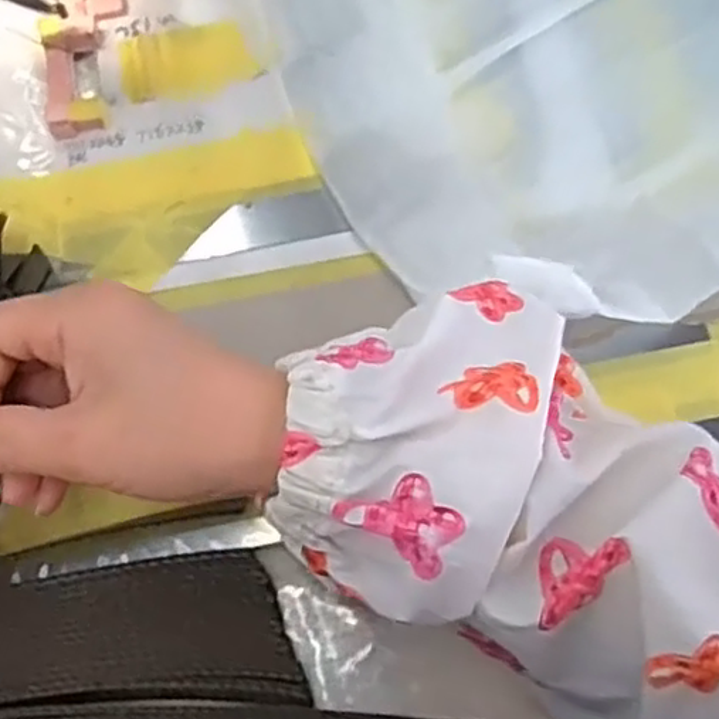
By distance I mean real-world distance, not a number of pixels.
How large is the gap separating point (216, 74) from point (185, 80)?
0.048 feet

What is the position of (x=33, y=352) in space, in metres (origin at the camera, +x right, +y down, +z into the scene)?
(-0.098, -0.002, 0.259)

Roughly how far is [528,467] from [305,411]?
0.064 m

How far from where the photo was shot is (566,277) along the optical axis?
327mm

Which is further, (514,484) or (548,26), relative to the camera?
(548,26)

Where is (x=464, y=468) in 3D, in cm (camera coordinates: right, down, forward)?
(2.9, 3.0, 24.4)

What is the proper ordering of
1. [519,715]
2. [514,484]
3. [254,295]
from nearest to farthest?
1. [514,484]
2. [519,715]
3. [254,295]

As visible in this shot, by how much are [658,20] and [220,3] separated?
0.667 feet

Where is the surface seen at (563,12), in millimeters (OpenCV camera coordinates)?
(94, -161, 398)

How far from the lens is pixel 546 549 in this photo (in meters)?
0.261

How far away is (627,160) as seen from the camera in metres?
0.372

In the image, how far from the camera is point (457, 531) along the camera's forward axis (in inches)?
9.40

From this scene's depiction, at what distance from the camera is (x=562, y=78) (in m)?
0.386

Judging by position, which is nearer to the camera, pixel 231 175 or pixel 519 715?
pixel 519 715

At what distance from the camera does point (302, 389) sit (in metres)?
0.255

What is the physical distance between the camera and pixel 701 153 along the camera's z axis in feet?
1.206

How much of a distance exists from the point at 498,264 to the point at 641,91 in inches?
5.02

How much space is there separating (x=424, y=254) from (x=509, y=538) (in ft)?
0.449

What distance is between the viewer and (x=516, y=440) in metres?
0.247

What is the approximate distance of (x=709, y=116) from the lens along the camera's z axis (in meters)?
0.374

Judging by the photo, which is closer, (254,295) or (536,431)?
(536,431)

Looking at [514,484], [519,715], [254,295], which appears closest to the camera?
[514,484]

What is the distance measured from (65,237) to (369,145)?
0.133 m
